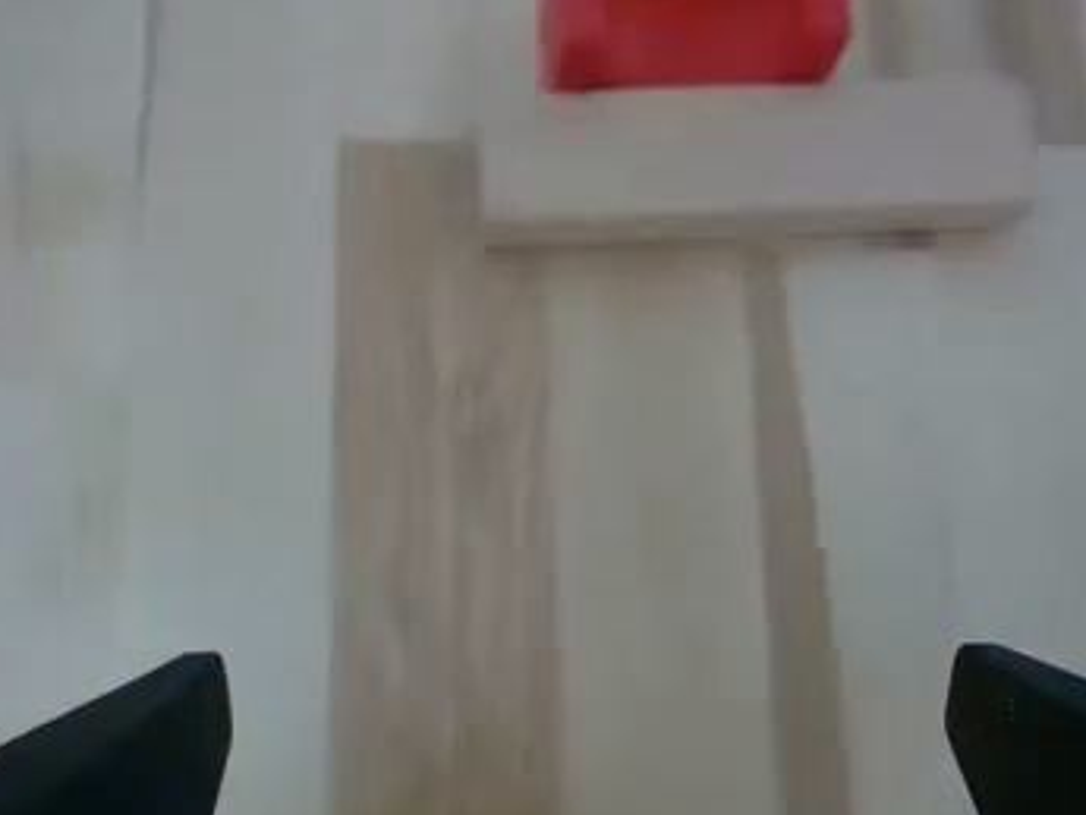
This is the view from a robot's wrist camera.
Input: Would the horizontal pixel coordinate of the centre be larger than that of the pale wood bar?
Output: no
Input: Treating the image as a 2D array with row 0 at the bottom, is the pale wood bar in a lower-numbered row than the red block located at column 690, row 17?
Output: yes
